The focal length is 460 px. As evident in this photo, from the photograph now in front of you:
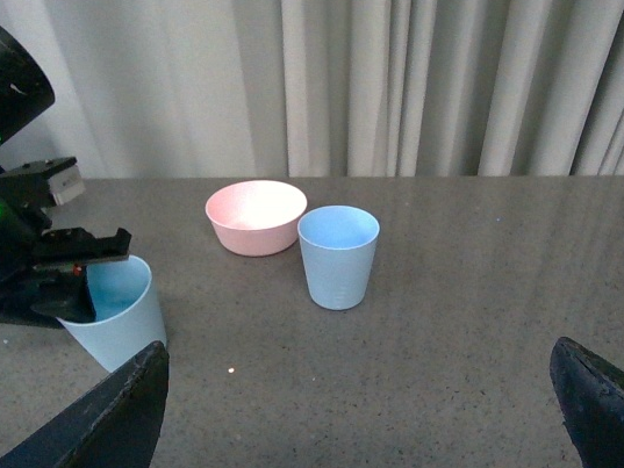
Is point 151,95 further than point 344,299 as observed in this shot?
Yes

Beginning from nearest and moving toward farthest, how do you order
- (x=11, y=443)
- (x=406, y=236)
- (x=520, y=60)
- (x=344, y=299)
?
(x=11, y=443) < (x=344, y=299) < (x=406, y=236) < (x=520, y=60)

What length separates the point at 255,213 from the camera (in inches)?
24.04

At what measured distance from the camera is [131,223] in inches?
24.18

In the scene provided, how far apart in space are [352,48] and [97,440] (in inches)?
24.42

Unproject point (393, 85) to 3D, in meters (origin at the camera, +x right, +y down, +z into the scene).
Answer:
(0.110, -0.201, 0.629)

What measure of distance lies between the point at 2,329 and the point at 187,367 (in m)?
0.20

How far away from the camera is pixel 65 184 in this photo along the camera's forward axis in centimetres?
35.0

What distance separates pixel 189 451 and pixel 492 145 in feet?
1.95

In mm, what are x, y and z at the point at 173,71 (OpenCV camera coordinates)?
(-192, -226, 651)

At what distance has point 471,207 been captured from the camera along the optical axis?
0.64m

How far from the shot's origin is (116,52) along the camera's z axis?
0.64 m

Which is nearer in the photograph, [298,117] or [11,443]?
[11,443]

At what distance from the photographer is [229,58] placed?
24.62 inches

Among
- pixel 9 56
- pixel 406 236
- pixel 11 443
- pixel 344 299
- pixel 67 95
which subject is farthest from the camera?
pixel 67 95

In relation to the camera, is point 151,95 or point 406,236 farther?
point 151,95

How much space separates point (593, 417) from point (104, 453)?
8.7 centimetres

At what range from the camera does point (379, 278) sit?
504mm

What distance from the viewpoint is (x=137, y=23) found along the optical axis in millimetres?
619

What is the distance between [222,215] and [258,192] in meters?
0.06

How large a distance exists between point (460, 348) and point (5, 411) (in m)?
0.38

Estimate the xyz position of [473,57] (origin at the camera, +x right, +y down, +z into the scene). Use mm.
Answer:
(221, -242, 635)

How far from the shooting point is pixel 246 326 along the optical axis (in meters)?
0.44
